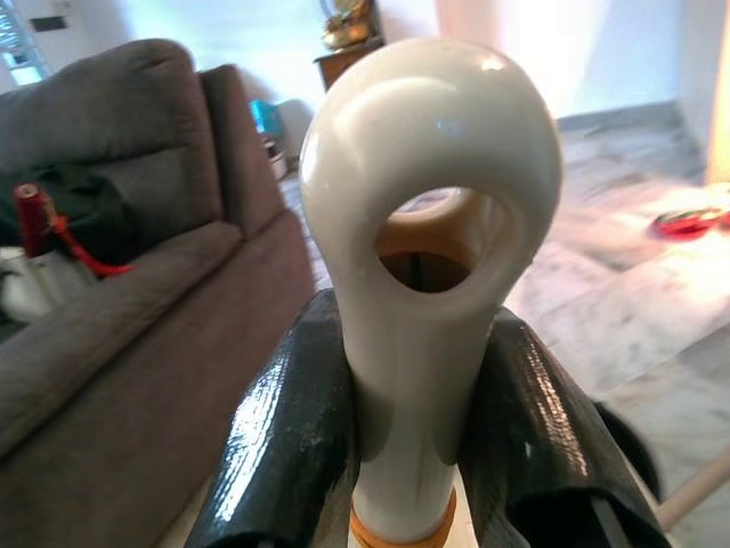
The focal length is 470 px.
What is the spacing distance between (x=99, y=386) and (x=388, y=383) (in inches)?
35.95

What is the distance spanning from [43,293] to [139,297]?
0.24 m

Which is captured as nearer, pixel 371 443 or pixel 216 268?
pixel 371 443

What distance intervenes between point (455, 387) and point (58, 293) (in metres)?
1.07

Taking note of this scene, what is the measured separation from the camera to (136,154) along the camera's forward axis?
952 mm

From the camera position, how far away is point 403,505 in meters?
0.09

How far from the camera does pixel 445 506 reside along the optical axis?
0.09 m

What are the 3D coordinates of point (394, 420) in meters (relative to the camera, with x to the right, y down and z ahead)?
(0.004, 0.022, 0.070)

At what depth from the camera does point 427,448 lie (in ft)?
0.24

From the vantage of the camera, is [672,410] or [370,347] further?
[672,410]

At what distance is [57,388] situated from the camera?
0.81 meters

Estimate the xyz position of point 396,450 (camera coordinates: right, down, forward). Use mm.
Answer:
(5, 29, 76)

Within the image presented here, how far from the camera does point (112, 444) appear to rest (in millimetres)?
825

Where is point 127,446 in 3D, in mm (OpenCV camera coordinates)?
(-432, 318, 834)

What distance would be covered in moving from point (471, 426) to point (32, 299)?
1.11m

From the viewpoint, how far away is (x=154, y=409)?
858 mm

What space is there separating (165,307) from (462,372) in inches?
35.21

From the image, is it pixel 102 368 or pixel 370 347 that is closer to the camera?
pixel 370 347

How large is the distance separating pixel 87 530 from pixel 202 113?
81.3cm

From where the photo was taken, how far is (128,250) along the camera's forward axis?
931mm

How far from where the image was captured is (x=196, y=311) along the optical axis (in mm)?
914
